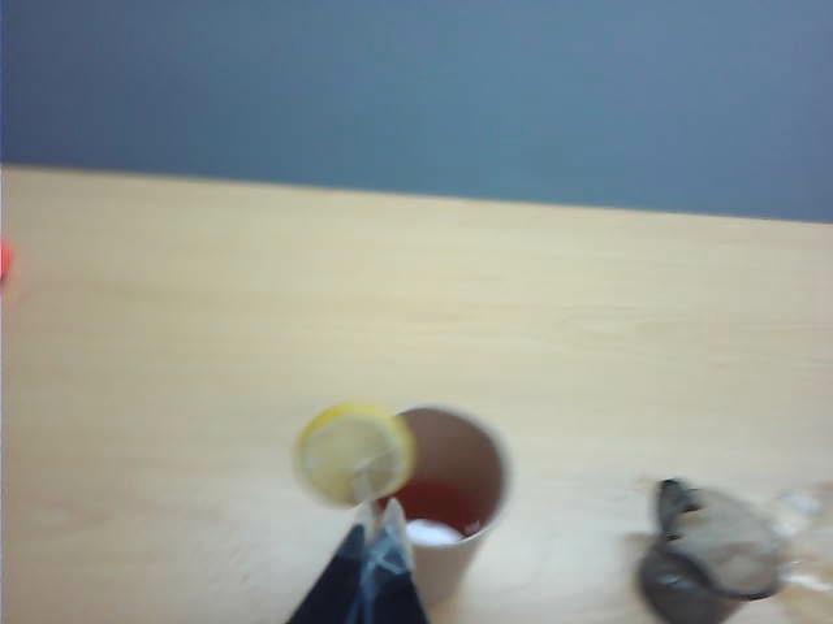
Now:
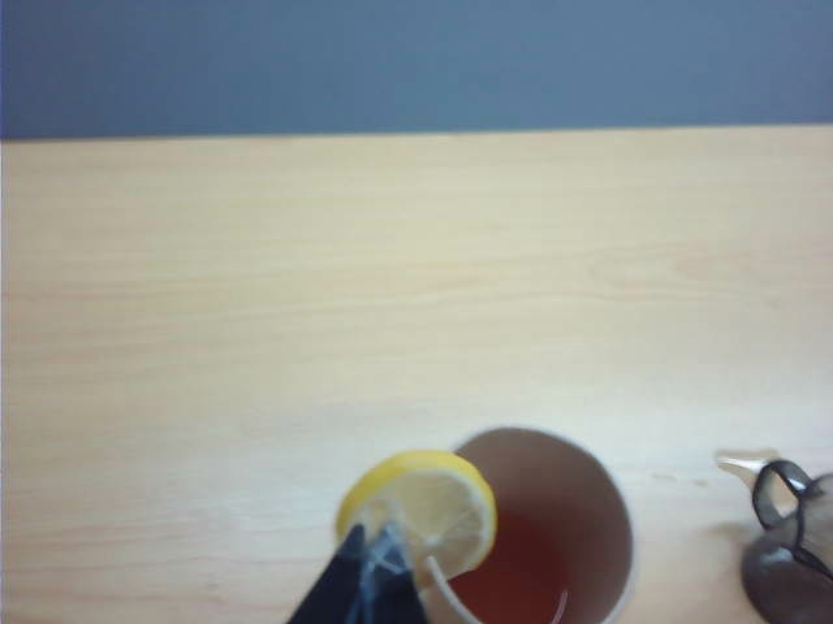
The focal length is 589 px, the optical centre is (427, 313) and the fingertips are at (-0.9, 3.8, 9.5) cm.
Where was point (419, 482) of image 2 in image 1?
[353, 425]
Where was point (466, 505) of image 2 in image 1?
[385, 447]
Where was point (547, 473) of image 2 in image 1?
[459, 447]
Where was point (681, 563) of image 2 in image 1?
[587, 555]
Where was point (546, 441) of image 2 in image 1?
[460, 422]
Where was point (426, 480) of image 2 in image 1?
[358, 424]
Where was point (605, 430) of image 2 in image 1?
[543, 447]
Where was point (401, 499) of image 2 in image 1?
[339, 434]
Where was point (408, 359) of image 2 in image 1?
[389, 372]
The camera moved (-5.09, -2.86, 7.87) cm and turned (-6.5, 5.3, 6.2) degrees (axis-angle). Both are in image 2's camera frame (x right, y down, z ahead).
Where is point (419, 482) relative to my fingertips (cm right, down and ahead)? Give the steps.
Same point in image 1: (353, 425)
Lens distortion: small
With the camera's turn undone = (353, 425) rotated by (6.5, -5.3, -6.2) degrees = (308, 368)
Parallax in y = 368 - 482 = -114 px
Pixels from centre = 368 - 313 = 55 px
Depth = (focal length * move down - pixels from centre * move ahead) / parallax = (589 * (-2.86) - 55 * 7.87) / (-114) = (-1684.54 - 432.85) / (-114) = -2117.39 / (-114) = 18.6 cm
Right of the camera = (x - centre x) * depth / focal length = (419 - 427) * 18.6 / 589 = -0.3 cm
Down from the camera = (y - centre y) * depth / focal length = (482 - 313) * 18.6 / 589 = 5.3 cm
Offset = (right, down, depth) - fingertips = (-0.3, 5.3, 18.6) - (-0.9, 3.8, 9.5) = (0.6, 1.5, 9.1) cm
Is that point where the fingertips would close? no
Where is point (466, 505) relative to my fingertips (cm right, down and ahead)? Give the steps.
Same point in image 1: (385, 447)
Lens distortion: small
With the camera's turn undone = (385, 447) rotated by (6.5, -5.3, -6.2) degrees = (342, 386)
Parallax in x = 342 - 466 = -124 px
Pixels from centre = 342 - 427 = -85 px
Depth = (focal length * move right - pixels from centre * move ahead) / parallax = (589 * (-5.09) - (-85) * 7.87) / (-124) = (-2998.01 - (-668.95)) / (-124) = -2329.06 / (-124) = 18.8 cm
Right of the camera = (x - centre x) * depth / focal length = (466 - 427) * 18.8 / 589 = 1.2 cm
Down from the camera = (y - centre y) * depth / focal length = (505 - 313) * 18.8 / 589 = 6.1 cm
Offset = (right, down, depth) - fingertips = (1.2, 6.1, 18.8) - (-0.9, 3.8, 9.5) = (2.1, 2.3, 9.3) cm
Is that point where the fingertips would close? no
